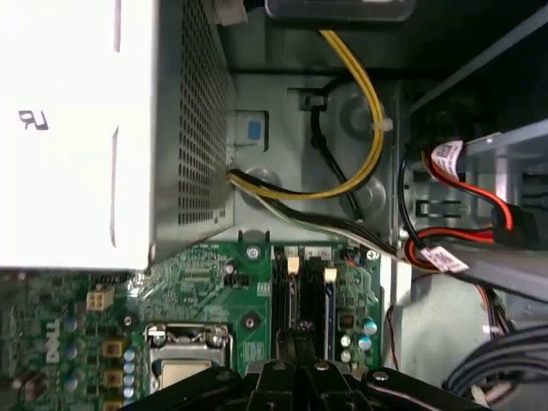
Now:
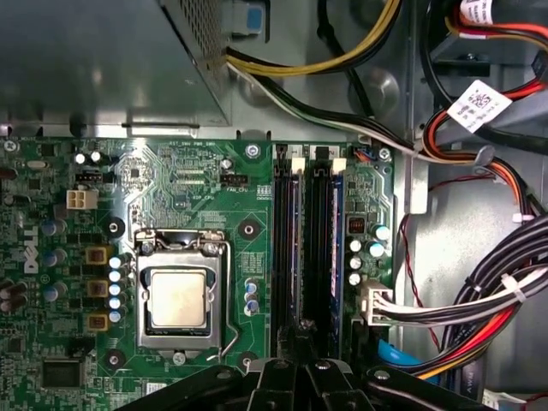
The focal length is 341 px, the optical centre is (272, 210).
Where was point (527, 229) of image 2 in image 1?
[496, 345]
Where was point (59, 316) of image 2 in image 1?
[77, 401]
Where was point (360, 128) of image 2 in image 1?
[349, 234]
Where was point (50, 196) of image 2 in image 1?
[71, 292]
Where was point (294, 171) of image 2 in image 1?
[290, 271]
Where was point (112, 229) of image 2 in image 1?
[126, 322]
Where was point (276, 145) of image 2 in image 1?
[274, 248]
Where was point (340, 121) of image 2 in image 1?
[332, 226]
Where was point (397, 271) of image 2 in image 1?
[384, 359]
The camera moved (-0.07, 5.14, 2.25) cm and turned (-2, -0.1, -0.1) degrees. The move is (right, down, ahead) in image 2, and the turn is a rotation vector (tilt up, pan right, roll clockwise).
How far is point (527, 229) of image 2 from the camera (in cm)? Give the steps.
In image 1: (496, 345)
Lens distortion: small
Corrected for the turn = (496, 345) rotated by (2, 0.1, 0.1) degrees = (494, 332)
Disparity in y = 332 - 229 = 103 px
Pixels from centre = 332 - 210 = 122 px
Depth = (focal length * move down - pixels from centre * move ahead) / disparity = (341 * 5.14 - 122 * 2.25) / 103 = (1752.74 - 274.5) / 103 = 1478.24 / 103 = 14.4 cm
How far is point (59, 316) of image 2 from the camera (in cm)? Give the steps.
In image 1: (77, 401)
Lens distortion: small
Corrected for the turn = (77, 401) rotated by (2, 0.1, 0.1) degrees = (81, 385)
Disparity in y = 385 - 316 = 69 px
Pixels from centre = 385 - 210 = 175 px
Depth = (focal length * move down - pixels from centre * move ahead) / disparity = (341 * 5.14 - 175 * 2.25) / 69 = (1752.74 - 393.75) / 69 = 1358.99 / 69 = 19.7 cm
